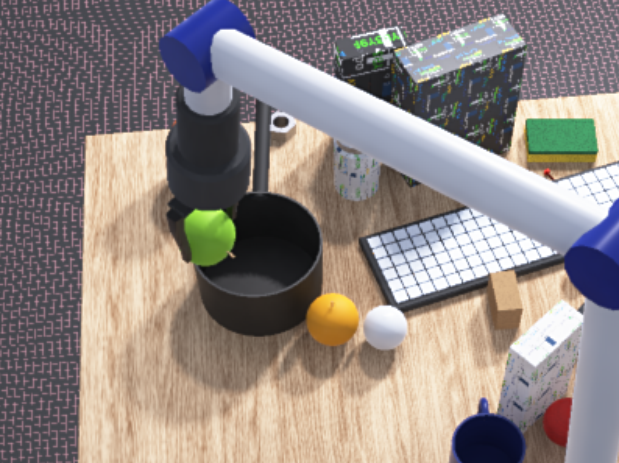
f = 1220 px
Is the box seen at x=540, y=367 more distant from the camera than 0.6 m?
Answer: Yes.
What's the z-distance of the ball seen at x=385, y=328 from the camera (m)? No need to be exact.
Answer: I'd estimate 1.5 m.
How far is the spot at x=426, y=127 from me, looking through this camera (m)? No need to be exact.
Answer: The spot at x=426, y=127 sits about 0.9 m away.
From this vantage point, how far off is the spot at x=573, y=357 (m)? No need to be exact.
Answer: It's roughly 1.5 m from the lens.
how far between the box seen at x=540, y=367 and the ball seen at x=385, y=328
Report lengths in m. No need to be exact.
Answer: Somewhere around 0.2 m.
Find the distance between the spot at x=381, y=343 and the camera. Report lengths in m. No need to be exact.
Answer: Depth: 1.5 m.
Tell me the distance from the camera to the spot at x=583, y=130. Report lengths in m. No need to be exact.
Answer: About 1.8 m.
From where this photo was taken, how far away is the spot at x=535, y=398 (m)? No need to be exact.
Answer: The spot at x=535, y=398 sits about 1.4 m away.
